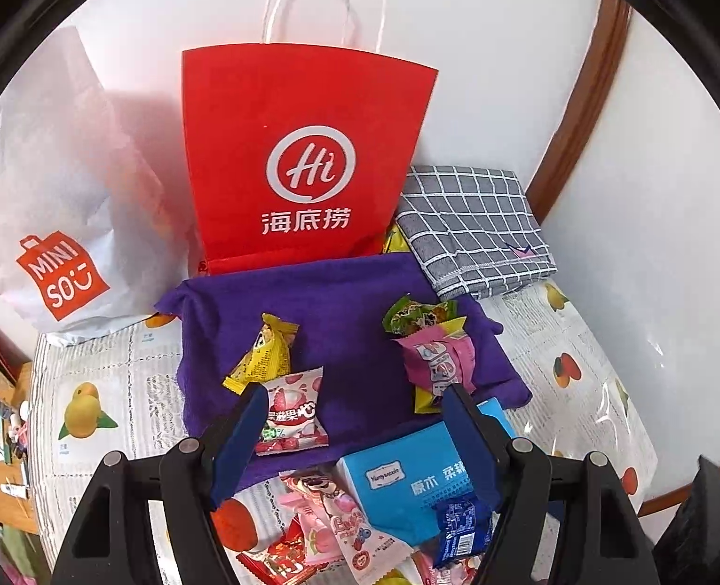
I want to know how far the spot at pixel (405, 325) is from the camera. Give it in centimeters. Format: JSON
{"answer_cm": 31}
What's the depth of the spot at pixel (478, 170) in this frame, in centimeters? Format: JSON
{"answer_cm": 48}
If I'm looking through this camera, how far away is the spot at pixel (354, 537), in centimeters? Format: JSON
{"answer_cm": 13}
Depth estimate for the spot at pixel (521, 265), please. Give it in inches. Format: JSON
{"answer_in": 17}
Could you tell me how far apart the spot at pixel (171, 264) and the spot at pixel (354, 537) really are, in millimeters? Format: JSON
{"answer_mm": 304}
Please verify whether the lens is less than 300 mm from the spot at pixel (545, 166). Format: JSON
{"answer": false}
